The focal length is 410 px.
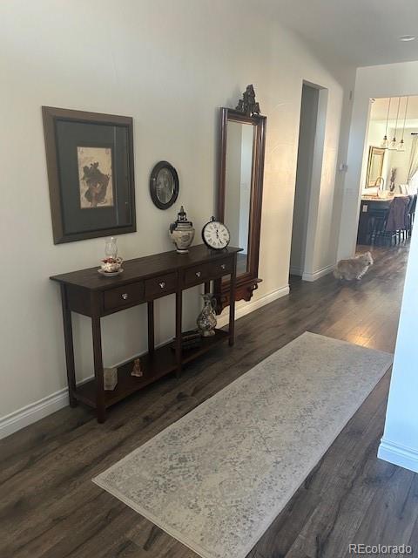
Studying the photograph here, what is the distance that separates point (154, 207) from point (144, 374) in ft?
3.75

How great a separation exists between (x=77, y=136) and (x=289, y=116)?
2.59 meters

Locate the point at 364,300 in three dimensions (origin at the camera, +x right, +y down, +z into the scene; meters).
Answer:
(1.77, 0.24, 4.70)

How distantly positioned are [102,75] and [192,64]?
0.85 m

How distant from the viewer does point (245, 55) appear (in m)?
3.43

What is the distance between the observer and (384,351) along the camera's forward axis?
11.2ft

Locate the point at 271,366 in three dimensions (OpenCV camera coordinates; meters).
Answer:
(0.47, 0.66, 3.10)

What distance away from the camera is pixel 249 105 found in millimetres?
3428

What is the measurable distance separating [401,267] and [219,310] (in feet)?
12.8

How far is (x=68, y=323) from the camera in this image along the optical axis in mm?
2387

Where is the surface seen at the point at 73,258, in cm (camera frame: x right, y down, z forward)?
(-80, -12, 243)

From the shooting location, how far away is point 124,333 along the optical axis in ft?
9.49

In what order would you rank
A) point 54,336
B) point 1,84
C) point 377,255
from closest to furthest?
point 1,84 < point 54,336 < point 377,255

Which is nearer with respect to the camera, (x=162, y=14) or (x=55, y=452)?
(x=55, y=452)

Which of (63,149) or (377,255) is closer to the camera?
(63,149)

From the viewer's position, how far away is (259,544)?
1.63 m

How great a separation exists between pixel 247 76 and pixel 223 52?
1.20ft

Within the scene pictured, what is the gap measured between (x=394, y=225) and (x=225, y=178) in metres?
5.57

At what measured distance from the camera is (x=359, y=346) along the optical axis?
11.5 ft

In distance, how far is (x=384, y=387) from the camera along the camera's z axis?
284cm

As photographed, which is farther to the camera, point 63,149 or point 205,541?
point 63,149

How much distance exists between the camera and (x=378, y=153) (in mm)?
10484

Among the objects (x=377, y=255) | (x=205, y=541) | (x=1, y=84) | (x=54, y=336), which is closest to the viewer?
(x=205, y=541)
